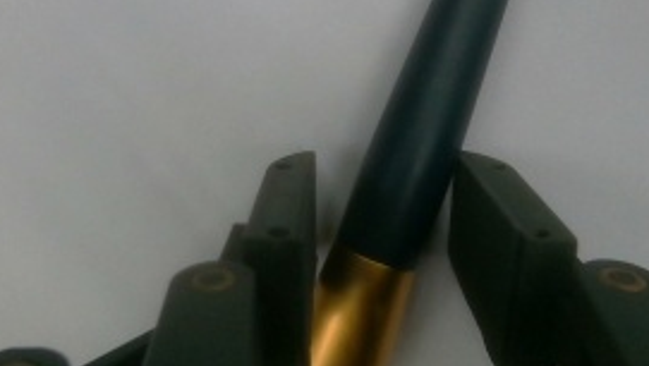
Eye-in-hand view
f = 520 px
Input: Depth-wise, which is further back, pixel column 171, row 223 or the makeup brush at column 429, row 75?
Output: pixel column 171, row 223
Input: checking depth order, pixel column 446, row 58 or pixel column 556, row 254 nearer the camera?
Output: pixel column 556, row 254
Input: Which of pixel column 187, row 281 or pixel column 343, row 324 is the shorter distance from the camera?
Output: pixel column 187, row 281
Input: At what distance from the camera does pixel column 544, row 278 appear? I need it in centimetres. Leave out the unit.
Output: 6.8
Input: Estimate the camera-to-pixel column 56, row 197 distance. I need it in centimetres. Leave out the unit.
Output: 12.1
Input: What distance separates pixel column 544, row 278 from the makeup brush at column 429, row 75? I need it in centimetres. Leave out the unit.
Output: 4.0
